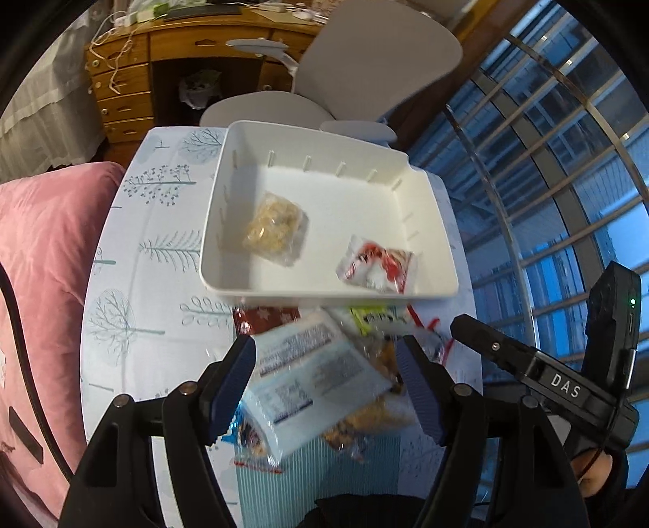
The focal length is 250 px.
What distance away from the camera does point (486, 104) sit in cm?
48.4

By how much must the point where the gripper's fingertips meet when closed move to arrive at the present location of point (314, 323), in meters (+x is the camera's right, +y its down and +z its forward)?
(-0.009, 0.020, 0.149)

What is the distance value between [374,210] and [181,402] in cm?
40.9

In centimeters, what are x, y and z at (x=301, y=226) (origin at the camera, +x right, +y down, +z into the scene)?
(-3.1, -7.1, 36.2)

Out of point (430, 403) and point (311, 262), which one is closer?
point (430, 403)

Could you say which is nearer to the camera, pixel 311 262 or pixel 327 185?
pixel 311 262

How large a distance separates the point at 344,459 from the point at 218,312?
0.253 meters

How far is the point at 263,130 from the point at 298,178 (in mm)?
104

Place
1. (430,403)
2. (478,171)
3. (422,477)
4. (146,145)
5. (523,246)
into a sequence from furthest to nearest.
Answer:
(478,171) > (523,246) > (146,145) > (422,477) > (430,403)

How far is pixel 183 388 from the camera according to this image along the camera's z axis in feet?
0.240

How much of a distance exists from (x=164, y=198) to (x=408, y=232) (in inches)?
15.76

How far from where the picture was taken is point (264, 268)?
1.053 feet

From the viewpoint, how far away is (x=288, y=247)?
31.5cm

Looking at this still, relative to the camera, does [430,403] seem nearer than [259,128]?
Yes

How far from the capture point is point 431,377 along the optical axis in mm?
84

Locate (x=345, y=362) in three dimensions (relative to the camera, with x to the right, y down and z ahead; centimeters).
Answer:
(2.4, 9.1, 25.1)

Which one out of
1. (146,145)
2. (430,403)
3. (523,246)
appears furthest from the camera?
(523,246)

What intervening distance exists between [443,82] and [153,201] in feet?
2.781

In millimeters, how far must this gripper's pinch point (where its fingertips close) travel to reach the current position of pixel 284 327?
142

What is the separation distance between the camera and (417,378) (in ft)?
0.293

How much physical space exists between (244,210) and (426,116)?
29.63 inches

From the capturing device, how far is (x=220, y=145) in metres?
0.369

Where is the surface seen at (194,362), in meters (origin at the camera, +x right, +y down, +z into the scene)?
(-0.152, 0.102, 0.256)

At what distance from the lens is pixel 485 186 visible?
0.532m

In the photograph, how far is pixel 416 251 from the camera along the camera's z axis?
0.391 meters

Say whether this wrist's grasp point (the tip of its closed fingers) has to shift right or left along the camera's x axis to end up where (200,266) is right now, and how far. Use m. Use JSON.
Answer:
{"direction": "left", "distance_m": 0.111}

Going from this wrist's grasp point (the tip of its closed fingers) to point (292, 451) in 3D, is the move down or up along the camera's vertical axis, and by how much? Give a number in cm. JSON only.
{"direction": "down", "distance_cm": 12.3}
